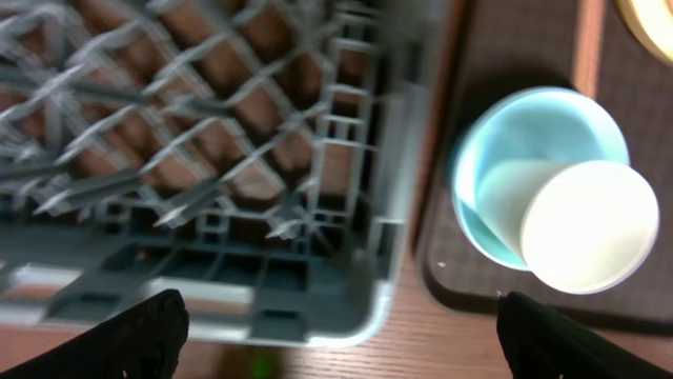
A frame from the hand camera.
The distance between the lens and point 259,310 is 18.5 centimetres.
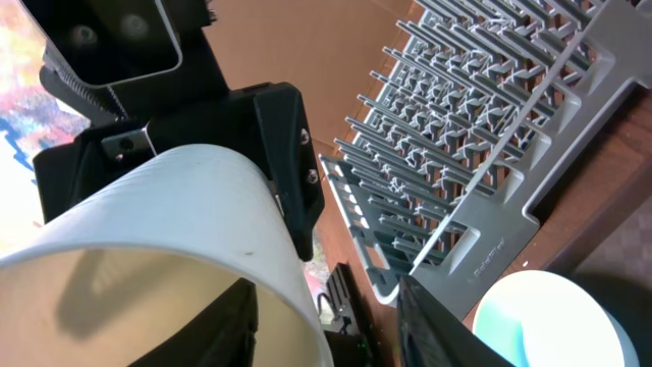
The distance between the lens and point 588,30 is 26.4 centimetres.
